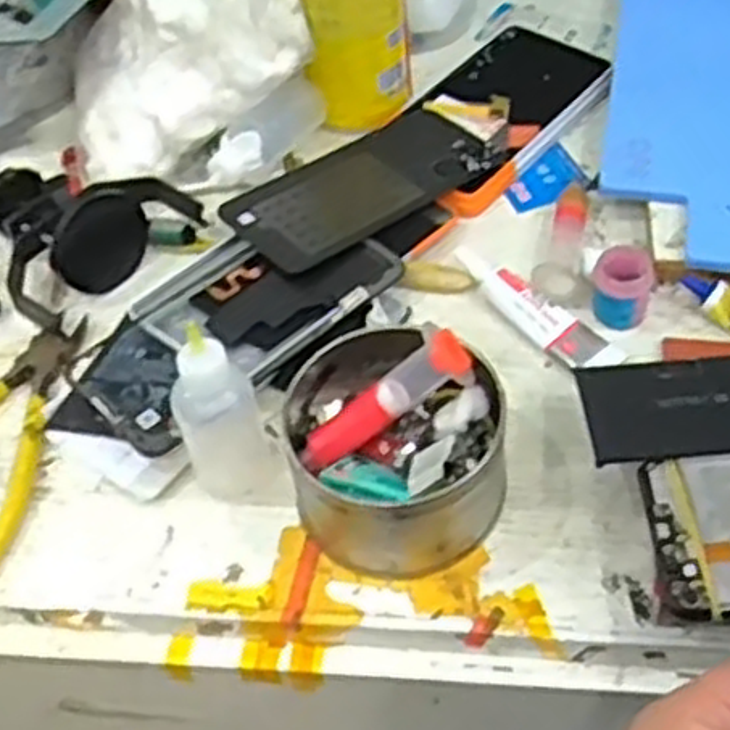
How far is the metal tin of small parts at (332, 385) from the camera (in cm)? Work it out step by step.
Edge pixels: (392, 327), (392, 580)
Real size ≈ 11.2 cm
Size in the image = 580 - 327 = 253 px
Focal length ≈ 1060 px
Distance from the camera = focal length * real size / size in the image = 1060 * 11.2 / 253 = 46.9 cm
